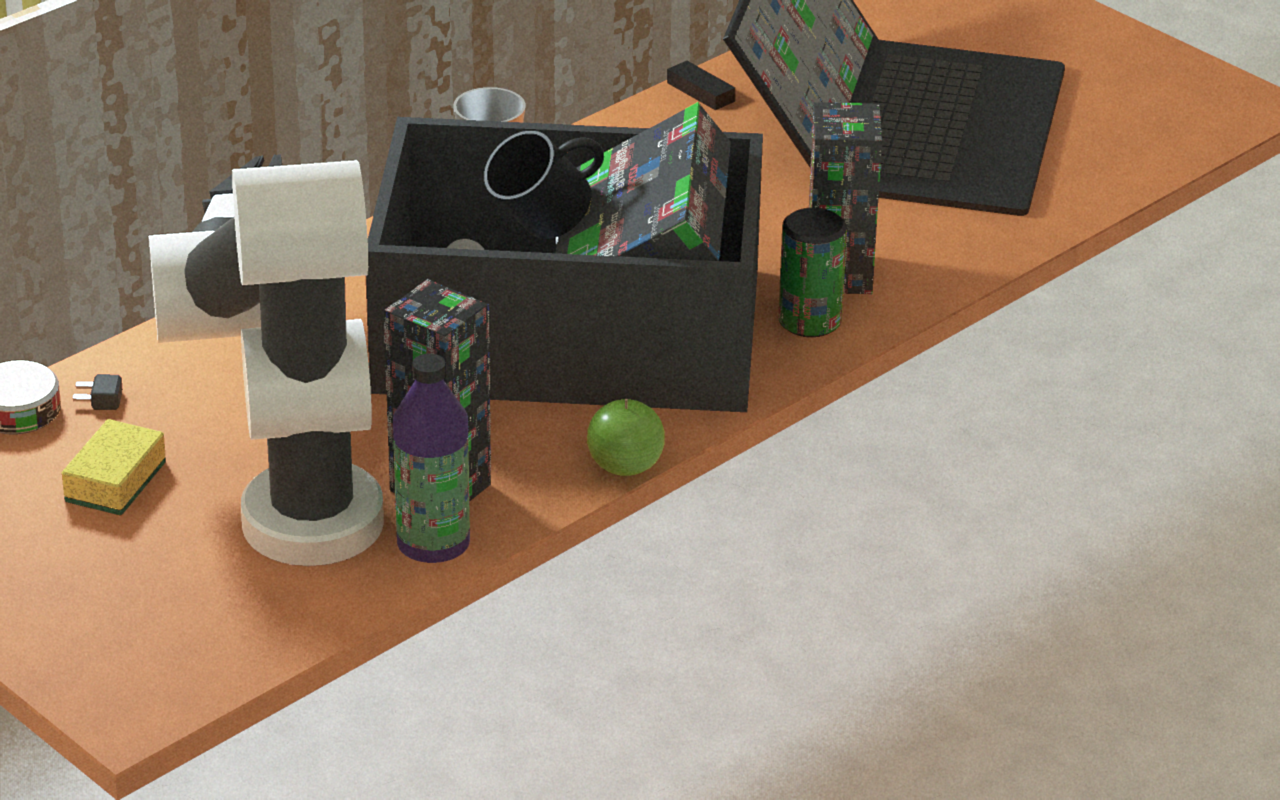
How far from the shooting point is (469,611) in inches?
170.40

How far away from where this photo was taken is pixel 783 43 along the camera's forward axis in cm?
388.3

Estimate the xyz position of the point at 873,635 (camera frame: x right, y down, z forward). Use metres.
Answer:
(0.286, 0.289, 4.300)

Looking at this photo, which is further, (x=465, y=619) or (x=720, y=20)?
(x=720, y=20)

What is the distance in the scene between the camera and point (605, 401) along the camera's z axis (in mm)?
3514

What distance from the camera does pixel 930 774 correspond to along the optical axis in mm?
4091

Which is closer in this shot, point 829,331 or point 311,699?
point 829,331

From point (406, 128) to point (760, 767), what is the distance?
935mm

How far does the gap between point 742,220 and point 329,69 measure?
703mm

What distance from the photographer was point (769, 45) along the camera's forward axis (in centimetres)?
385.0

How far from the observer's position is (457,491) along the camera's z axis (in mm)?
3267

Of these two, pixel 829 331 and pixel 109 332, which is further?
pixel 109 332

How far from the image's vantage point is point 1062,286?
4.95 m

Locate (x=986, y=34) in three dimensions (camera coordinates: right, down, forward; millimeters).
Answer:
(410, -432, 4151)

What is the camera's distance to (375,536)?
3.32 metres

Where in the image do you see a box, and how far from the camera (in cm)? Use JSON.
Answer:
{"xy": [658, 194], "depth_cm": 347.6}

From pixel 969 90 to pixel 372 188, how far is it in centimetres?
76.2

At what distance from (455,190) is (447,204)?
0.78 inches

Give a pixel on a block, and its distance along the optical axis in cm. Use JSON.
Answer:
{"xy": [701, 85], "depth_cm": 400.6}
